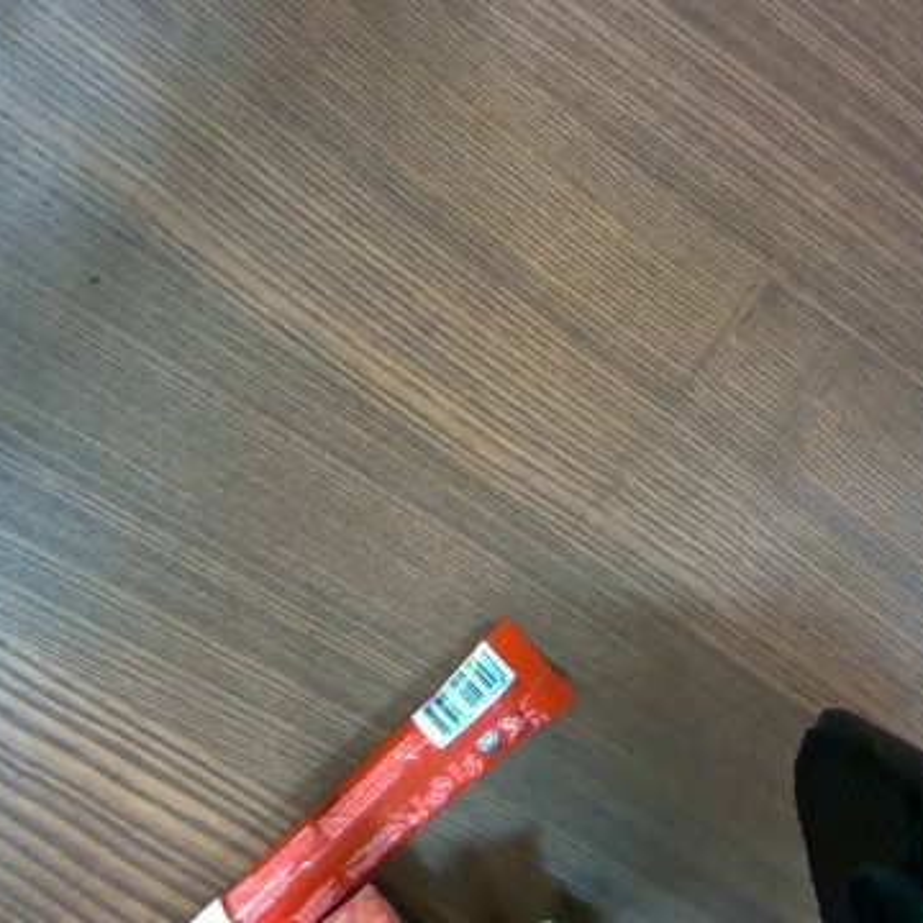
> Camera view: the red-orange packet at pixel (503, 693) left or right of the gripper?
right
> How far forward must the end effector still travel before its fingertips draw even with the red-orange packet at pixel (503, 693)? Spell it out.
thirteen centimetres
